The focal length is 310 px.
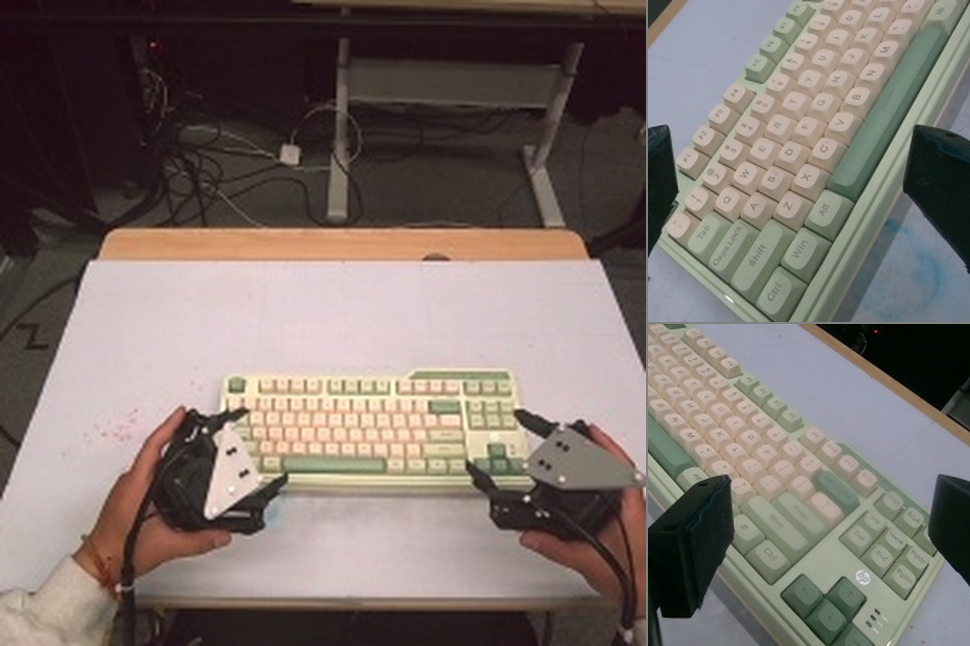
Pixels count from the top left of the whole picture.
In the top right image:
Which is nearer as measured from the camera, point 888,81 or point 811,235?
point 811,235

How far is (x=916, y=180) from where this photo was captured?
101 mm

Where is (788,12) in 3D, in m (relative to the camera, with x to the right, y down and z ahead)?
(-0.016, -0.116, 0.240)

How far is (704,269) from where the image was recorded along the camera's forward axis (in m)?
0.168

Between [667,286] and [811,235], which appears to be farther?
[667,286]

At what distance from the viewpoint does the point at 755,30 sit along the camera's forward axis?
12.54 inches

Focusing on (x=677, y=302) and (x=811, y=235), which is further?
(x=677, y=302)

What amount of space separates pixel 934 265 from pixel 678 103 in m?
0.269

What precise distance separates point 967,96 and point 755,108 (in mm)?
130

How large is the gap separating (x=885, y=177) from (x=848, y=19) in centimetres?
12.2

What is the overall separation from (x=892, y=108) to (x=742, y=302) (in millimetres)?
130

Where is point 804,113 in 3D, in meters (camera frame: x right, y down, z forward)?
(-0.004, -0.030, 0.199)

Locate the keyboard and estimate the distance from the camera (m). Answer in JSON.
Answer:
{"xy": [808, 143], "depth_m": 0.185}

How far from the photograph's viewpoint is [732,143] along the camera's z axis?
0.197m

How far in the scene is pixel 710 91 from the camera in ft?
0.968

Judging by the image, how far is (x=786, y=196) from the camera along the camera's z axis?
16.9 centimetres

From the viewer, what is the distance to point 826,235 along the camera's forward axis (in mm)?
156

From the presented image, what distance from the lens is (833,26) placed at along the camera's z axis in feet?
0.740
